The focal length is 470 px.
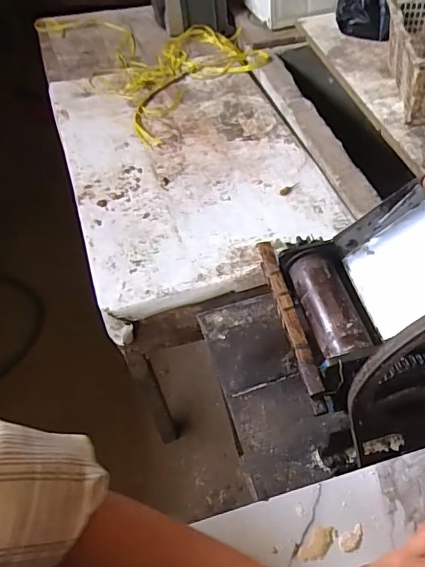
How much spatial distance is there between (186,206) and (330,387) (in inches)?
26.94

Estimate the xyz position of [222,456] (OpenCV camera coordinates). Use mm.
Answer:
(40, 492, 1291)

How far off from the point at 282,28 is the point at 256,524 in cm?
153.7

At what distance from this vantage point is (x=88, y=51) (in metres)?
1.639

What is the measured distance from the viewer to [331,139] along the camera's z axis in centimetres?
115.9

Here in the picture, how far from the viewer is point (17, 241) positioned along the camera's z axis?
2154mm

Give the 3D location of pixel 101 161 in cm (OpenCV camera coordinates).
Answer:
(-24.7, -28.4, 122.3)

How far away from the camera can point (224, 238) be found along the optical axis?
38.96 inches

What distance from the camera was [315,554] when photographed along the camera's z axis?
35.8cm

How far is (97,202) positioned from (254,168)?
14.38 inches

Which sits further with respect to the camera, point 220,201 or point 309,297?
point 220,201

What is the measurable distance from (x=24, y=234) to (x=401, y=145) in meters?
1.633

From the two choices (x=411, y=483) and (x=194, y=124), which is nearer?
(x=411, y=483)

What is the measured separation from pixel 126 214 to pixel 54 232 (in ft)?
3.913

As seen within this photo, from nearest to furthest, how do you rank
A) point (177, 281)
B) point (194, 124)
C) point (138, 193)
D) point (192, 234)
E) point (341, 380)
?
point (341, 380)
point (177, 281)
point (192, 234)
point (138, 193)
point (194, 124)

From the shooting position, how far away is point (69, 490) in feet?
0.957

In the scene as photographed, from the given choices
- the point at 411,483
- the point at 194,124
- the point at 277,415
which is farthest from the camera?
the point at 194,124

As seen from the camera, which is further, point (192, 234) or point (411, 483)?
point (192, 234)

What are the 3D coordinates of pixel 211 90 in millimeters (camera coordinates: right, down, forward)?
(19, -536, 1404)

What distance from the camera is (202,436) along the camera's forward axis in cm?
132.2

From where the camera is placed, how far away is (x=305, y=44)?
1478 millimetres

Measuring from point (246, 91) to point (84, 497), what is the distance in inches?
50.71

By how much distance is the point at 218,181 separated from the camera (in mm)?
1119
